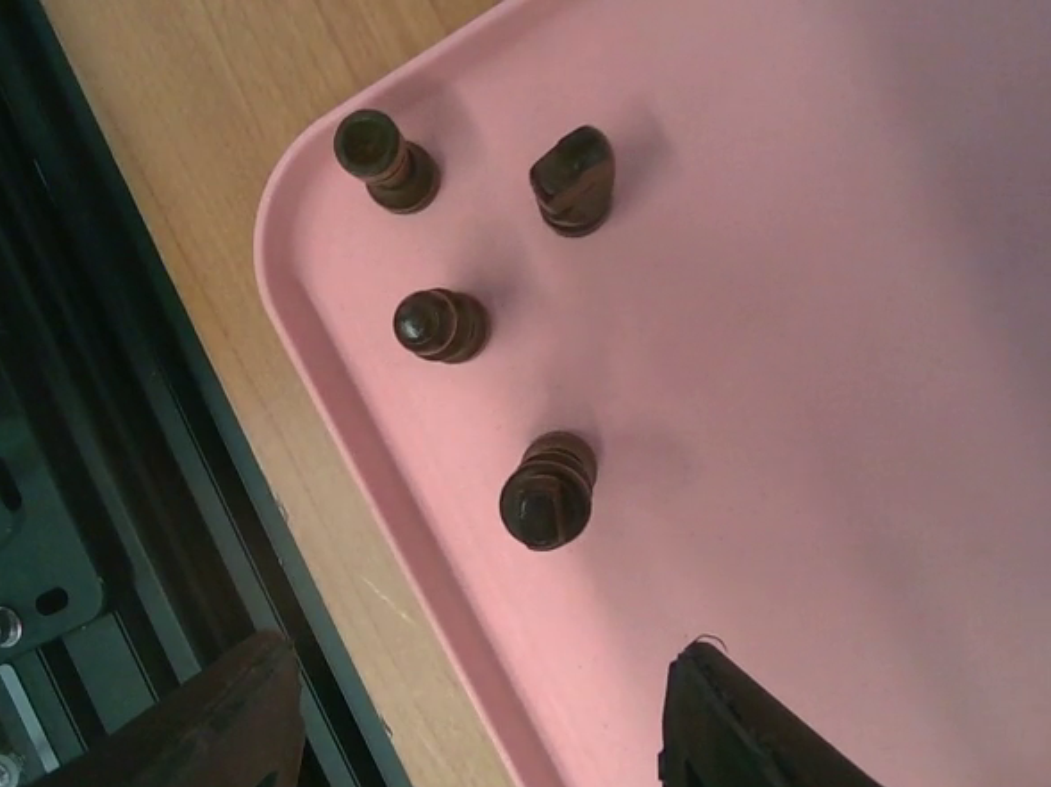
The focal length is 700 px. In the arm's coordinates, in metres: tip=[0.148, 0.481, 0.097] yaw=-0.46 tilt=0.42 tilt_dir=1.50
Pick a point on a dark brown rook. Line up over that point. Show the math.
Dark brown rook: pixel (398, 173)
Where the gripper would land: (543, 544)
Offset right in the picture ≈ -0.029 m
Offset up in the picture ≈ 0.084 m
Picture right, in the arm's axes = (cos(yaw), sin(yaw)) = (cos(-0.46), sin(-0.46)) = (0.896, -0.444)
Picture up, in the arm's axes = (-sin(yaw), cos(yaw)) = (0.444, 0.896)
Move = offset right × picture right + offset up × picture up = -0.029 × (0.896, -0.444) + 0.084 × (0.444, 0.896) = (0.011, 0.088) m
New position = tip + move = (0.148, 0.481) + (0.011, 0.088) = (0.159, 0.569) m
Length of the move = √(0.011² + 0.088²) = 0.089 m
Lined up already (within 0.02 m)? 0.089 ≥ 0.02, so no
